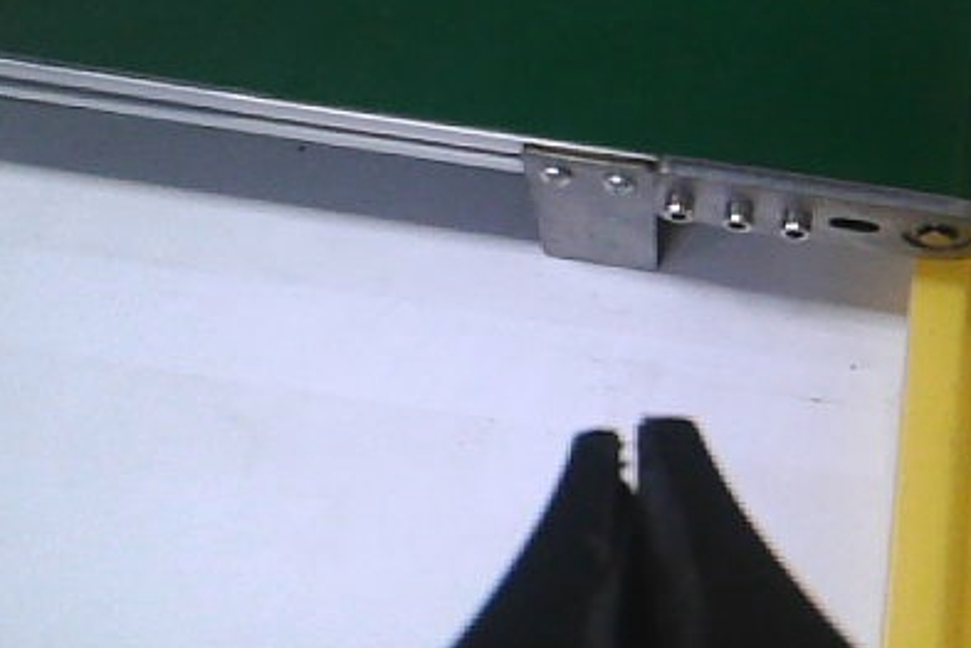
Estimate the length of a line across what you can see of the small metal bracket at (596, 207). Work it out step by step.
Physical size ~ 3.2 cm
Endpoints: (533, 200), (656, 215)
Size in pixels = sqrt((656 - 533)**2 + (215 - 200)**2) = 124 px
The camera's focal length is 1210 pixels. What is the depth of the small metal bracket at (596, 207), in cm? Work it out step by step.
Distance from the camera = focal length * physical size / size in pixels = 1210 * 3.2 / 124 = 31.2 cm
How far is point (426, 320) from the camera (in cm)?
34.5
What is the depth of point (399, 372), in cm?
33.9
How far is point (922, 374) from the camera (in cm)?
30.3
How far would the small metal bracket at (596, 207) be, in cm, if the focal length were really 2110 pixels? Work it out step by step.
Distance from the camera = focal length * physical size / size in pixels = 2110 * 3.2 / 124 = 54.5 cm
